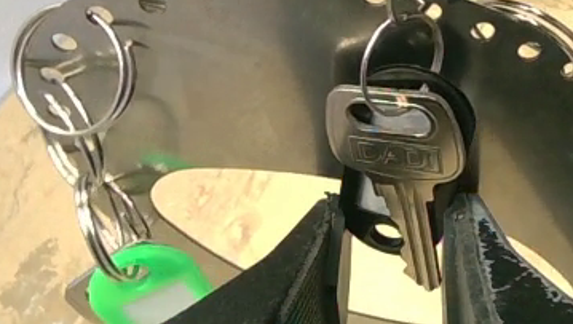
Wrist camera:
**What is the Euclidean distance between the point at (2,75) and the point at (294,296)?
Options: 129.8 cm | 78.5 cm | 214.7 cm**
78.5 cm

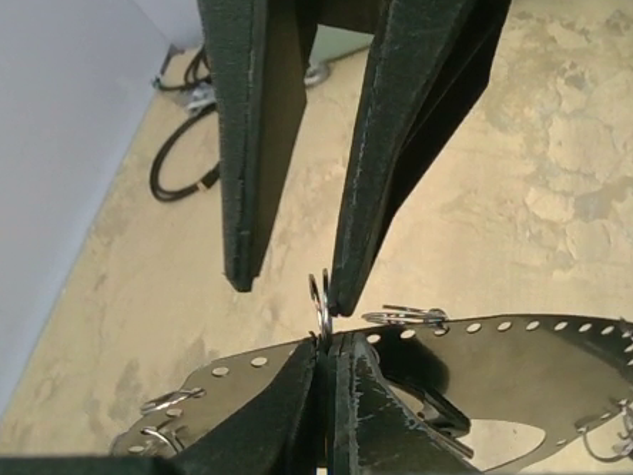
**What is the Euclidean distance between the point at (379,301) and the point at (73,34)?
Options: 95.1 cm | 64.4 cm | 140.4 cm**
64.4 cm

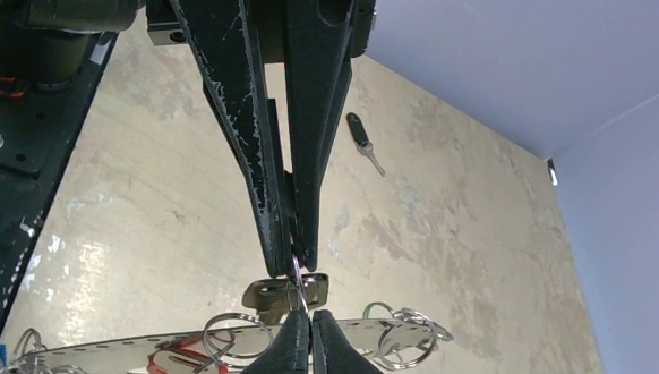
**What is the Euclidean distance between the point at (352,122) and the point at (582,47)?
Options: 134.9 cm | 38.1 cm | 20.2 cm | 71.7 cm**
38.1 cm

